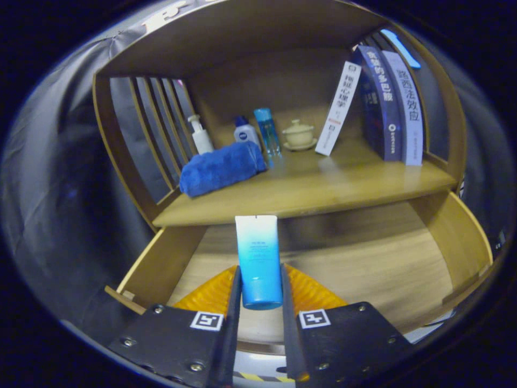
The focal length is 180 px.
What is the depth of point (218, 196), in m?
0.299
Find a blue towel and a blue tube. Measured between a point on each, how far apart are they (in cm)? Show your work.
Blue towel: at (225, 166), depth ≈ 30.5 cm
Blue tube: at (256, 227), depth ≈ 14.2 cm
Difference across the image ≈ 11.3 cm
Depth difference = 30.5 - 14.2 = 16.3 cm
Straight-line distance = √(difference across the image² + depth difference²) = √(11.3² + 16.3²) = 19.8 cm
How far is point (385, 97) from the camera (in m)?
0.184
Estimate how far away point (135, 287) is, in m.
0.184
